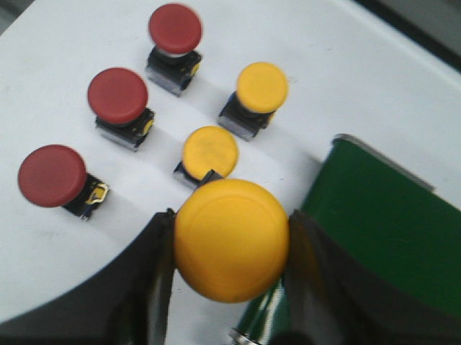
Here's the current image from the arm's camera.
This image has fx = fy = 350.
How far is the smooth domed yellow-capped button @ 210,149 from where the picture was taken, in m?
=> 0.235 meters, roughly.
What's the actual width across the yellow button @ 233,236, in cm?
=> That'd be about 3.8 centimeters.
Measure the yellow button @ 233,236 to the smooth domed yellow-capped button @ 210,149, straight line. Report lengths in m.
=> Approximately 0.124 meters.
